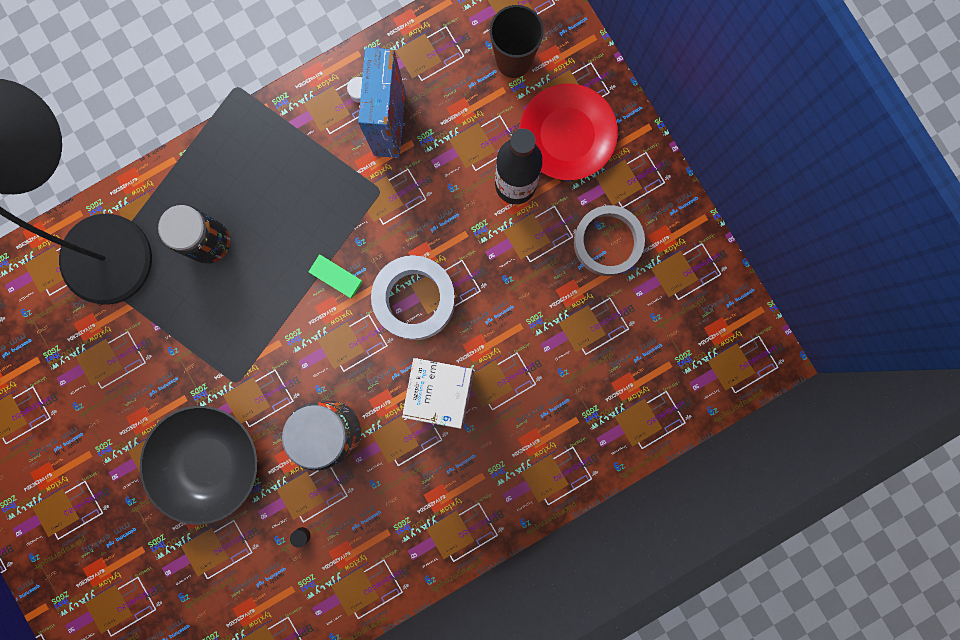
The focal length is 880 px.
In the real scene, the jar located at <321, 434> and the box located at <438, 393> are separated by 0.19 m, point to point.
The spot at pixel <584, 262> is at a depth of 1.25 m.
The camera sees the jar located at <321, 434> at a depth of 1.13 m.
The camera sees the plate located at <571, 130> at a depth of 1.28 m.
